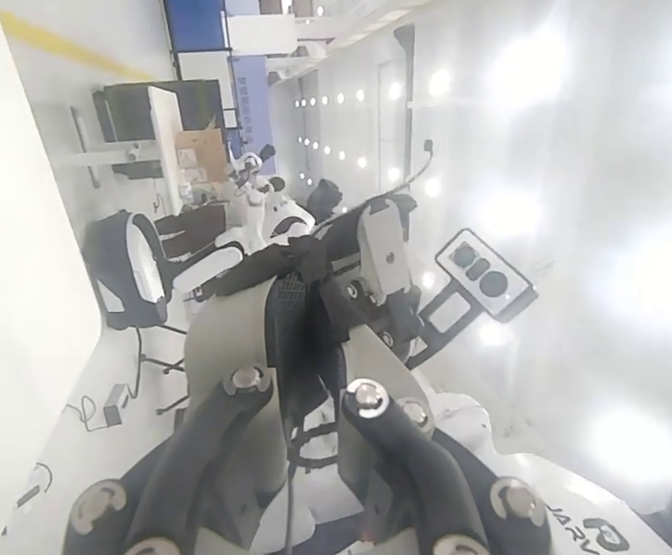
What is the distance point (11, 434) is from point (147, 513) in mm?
500

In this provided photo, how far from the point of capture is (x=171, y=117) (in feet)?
7.617

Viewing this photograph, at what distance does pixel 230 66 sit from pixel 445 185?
12.152 feet

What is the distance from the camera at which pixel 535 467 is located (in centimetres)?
46.6

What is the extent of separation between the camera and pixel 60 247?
2.014ft

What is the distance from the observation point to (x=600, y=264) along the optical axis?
442.5 centimetres

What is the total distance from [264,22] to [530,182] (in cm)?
454.4

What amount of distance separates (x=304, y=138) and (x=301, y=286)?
7559 millimetres

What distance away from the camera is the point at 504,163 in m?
5.419

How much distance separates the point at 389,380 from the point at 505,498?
0.034 meters

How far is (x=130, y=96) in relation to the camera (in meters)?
3.016

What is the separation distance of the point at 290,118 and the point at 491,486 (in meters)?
7.608

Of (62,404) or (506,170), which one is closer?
(62,404)

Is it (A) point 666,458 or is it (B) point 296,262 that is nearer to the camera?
(B) point 296,262

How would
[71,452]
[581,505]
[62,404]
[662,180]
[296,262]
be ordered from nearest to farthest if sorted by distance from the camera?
[296,262], [581,505], [62,404], [71,452], [662,180]

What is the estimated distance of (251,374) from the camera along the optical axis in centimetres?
9.4

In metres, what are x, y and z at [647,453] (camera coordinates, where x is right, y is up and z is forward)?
(2.995, -1.710, 4.084)

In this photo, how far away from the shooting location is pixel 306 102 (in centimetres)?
715.0

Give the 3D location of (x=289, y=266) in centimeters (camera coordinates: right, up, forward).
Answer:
(-1.4, 0.3, 11.8)

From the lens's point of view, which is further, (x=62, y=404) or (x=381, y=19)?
(x=381, y=19)

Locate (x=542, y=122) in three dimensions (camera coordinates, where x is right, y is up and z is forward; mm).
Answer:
(2360, 1766, 4945)

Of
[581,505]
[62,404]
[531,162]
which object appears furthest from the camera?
[531,162]

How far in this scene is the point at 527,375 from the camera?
17.285 ft
